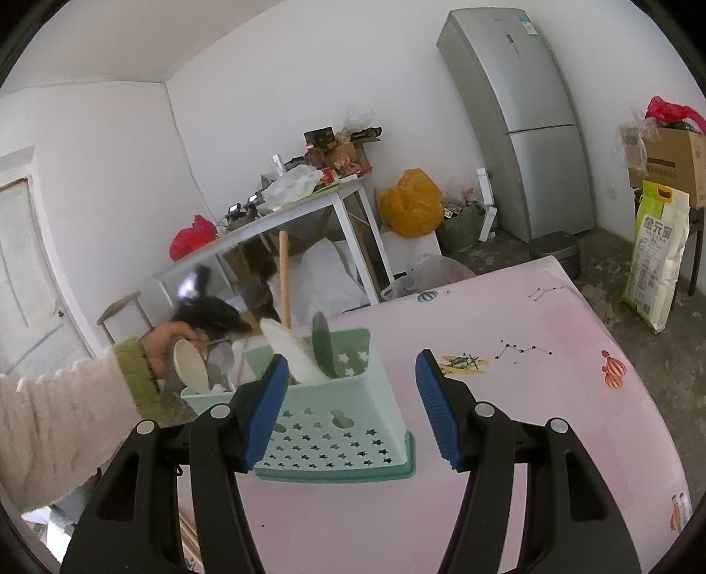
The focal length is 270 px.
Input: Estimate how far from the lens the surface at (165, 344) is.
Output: I'd estimate 11.8 in.
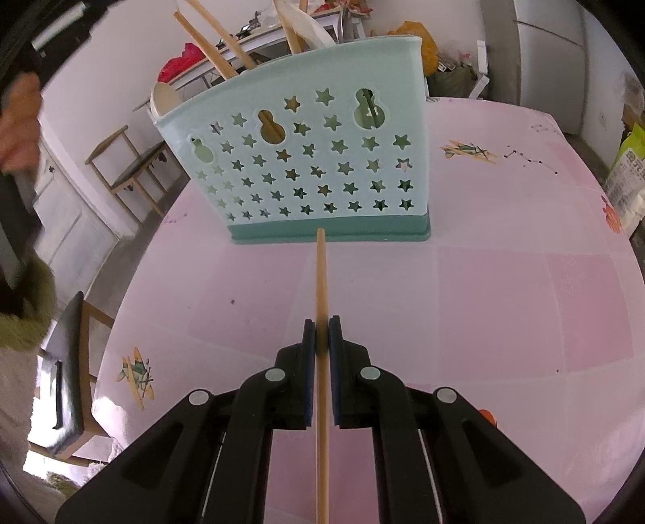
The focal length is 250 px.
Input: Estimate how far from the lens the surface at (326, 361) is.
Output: I'd estimate 4.5 in.
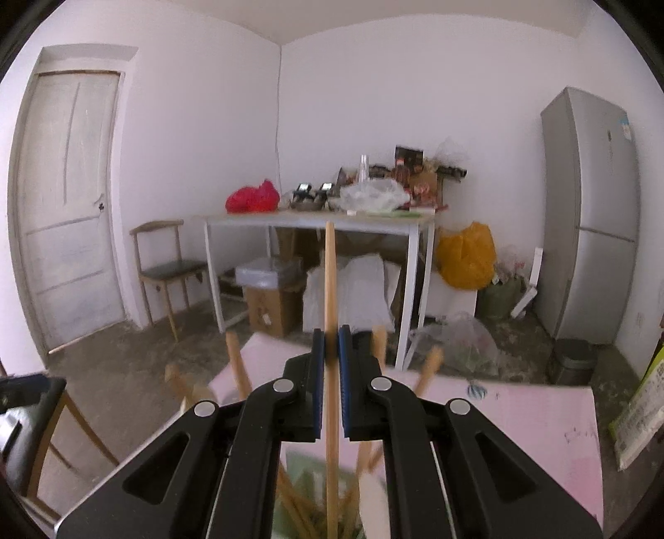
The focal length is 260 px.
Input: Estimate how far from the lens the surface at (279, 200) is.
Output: I'd estimate 49.7 in.
